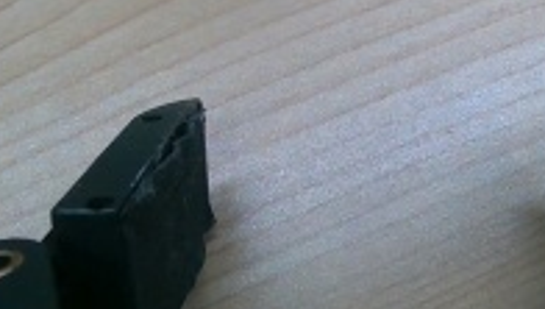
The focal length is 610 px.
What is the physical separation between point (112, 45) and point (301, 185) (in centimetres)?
5.1

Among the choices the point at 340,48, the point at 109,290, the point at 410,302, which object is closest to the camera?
the point at 109,290

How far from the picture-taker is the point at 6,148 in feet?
0.390

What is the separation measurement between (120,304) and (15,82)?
0.075 metres

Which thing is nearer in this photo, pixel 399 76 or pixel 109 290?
pixel 109 290

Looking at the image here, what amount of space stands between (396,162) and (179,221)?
46mm

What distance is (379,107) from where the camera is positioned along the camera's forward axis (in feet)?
0.381

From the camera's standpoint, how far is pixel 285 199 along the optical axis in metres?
0.109

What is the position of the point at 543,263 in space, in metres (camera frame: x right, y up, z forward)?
(0.046, -0.018, 0.100)

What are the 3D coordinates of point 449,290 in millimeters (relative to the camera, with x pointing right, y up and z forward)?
(29, -23, 100)

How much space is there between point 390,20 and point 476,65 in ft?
0.067

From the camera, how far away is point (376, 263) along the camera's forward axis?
0.338ft

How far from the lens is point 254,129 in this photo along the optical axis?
116 mm

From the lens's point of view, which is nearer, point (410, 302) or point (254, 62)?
point (410, 302)

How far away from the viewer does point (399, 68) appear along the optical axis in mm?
120

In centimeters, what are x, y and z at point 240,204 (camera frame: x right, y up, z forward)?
(-0.5, -0.9, 11.0)

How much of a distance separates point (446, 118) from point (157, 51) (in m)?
0.060

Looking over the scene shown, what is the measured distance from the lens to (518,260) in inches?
3.97

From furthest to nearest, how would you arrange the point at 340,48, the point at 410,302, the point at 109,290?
the point at 340,48
the point at 410,302
the point at 109,290

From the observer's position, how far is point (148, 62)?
125 mm

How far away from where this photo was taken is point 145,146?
0.256 feet

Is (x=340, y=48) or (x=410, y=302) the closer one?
(x=410, y=302)
